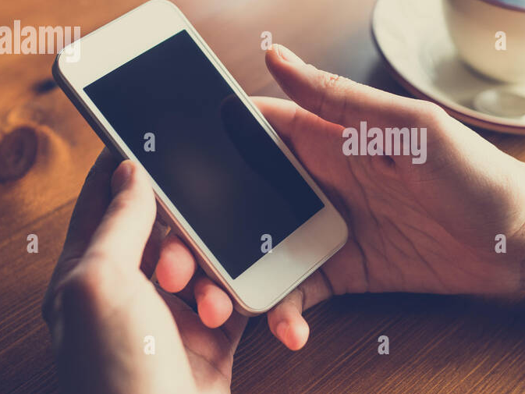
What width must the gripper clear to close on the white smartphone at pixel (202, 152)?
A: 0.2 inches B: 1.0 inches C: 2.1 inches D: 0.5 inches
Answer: C
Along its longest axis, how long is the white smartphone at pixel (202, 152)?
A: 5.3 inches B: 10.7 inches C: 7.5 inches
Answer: A
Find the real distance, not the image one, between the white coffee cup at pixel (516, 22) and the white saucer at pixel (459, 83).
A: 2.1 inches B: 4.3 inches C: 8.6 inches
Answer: A
